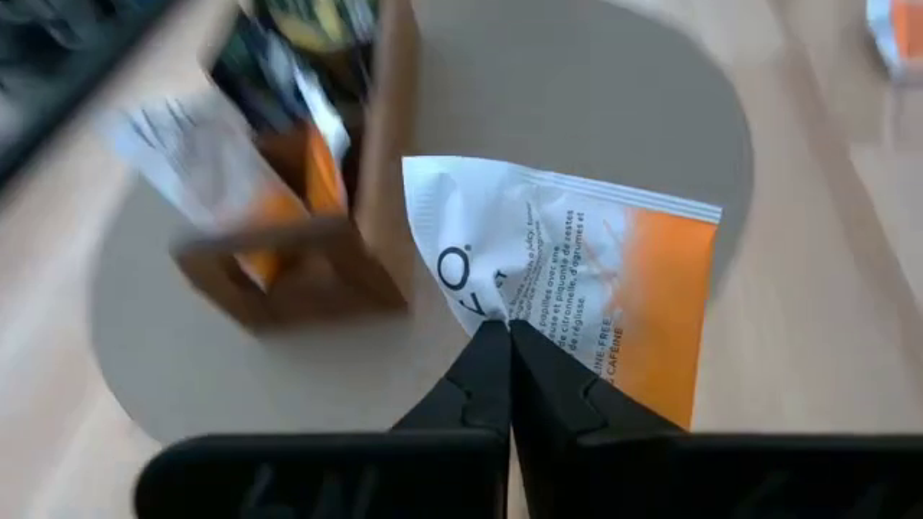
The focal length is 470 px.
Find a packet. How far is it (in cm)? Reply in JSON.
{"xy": [568, 253], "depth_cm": 11.3}
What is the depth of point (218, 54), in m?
0.217
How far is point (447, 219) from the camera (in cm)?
10.8
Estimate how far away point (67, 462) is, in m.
0.201
